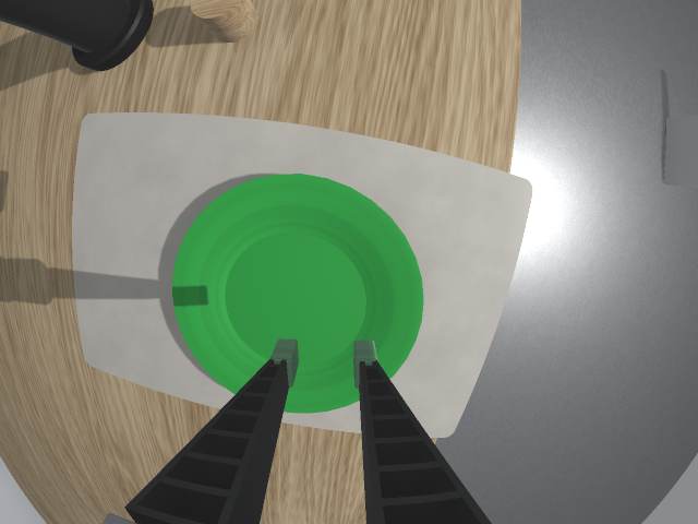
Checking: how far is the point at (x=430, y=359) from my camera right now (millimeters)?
272 millimetres

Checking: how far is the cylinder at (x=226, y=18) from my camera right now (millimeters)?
166 millimetres

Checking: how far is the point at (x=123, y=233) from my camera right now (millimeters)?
237 millimetres

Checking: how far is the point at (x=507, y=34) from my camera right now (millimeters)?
206 millimetres

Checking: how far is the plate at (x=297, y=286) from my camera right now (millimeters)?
248 millimetres

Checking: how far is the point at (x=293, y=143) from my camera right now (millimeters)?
227 millimetres

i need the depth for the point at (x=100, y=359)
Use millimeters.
266 millimetres

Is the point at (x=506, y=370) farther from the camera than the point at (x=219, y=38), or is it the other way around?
The point at (x=506, y=370)

